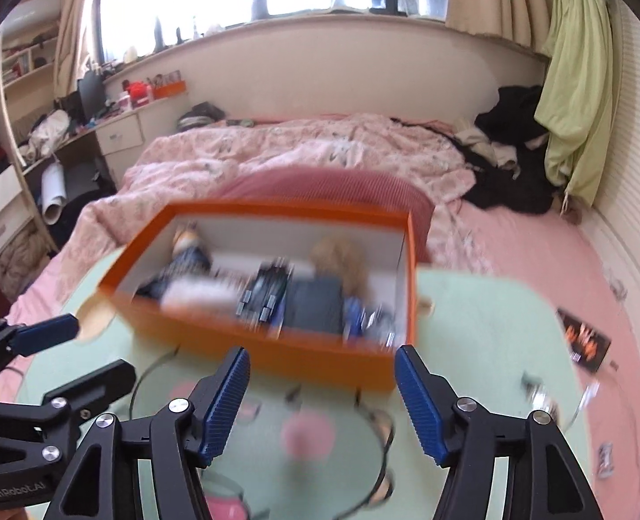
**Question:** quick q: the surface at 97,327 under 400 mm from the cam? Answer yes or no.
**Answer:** yes

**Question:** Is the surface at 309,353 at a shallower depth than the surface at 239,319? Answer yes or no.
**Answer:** yes

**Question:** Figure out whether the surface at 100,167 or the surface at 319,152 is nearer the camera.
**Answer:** That's the surface at 319,152.

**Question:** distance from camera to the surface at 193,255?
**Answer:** The camera is 215 mm from the surface at 193,255.

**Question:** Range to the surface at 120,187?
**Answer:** Its depth is about 1213 mm.

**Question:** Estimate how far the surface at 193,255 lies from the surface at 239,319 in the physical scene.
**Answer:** ~79 mm

